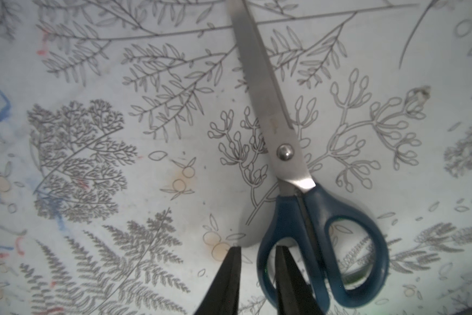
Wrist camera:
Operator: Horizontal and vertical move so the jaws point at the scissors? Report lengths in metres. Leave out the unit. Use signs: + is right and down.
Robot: [+0.031, -0.026]
